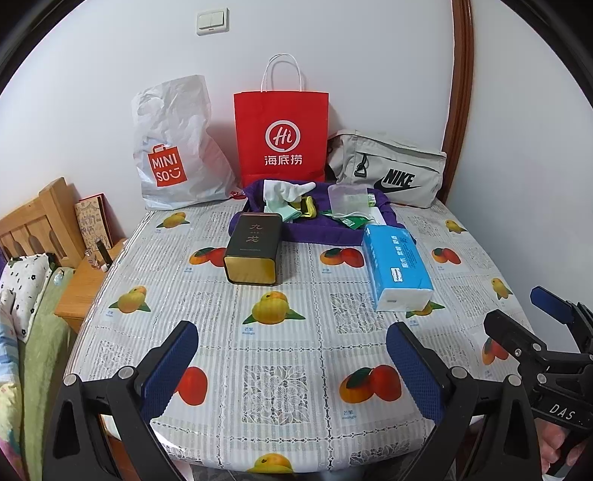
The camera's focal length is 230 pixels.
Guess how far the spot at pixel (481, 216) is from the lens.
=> 59.8 cm
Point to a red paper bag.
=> (280, 135)
